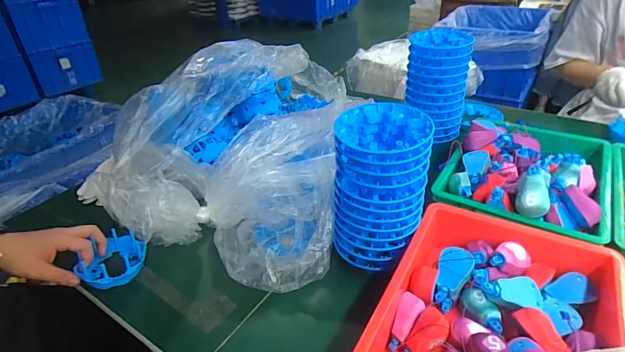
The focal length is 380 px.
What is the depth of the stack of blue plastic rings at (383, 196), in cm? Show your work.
Edge pixels: (382, 102), (382, 270)
Physical span ≈ 26.1 cm
Apparent span = 270 - 102 = 168 px
Depth = focal length · physical span / apparent span = 380 · 26.1 / 168 = 59.0 cm
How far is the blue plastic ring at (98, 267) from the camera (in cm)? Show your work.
Edge pixels: (85, 284), (136, 238)
Physical span ≈ 11.3 cm
Apparent span = √((136 - 85)² + (284 - 238)²) = 69 px
Depth = focal length · physical span / apparent span = 380 · 11.3 / 69 = 62.2 cm
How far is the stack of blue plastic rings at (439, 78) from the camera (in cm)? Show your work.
Edge pixels: (443, 27), (435, 143)
Physical span ≈ 27.4 cm
Apparent span = √((443 - 435)² + (143 - 27)²) = 116 px
Depth = focal length · physical span / apparent span = 380 · 27.4 / 116 = 89.8 cm
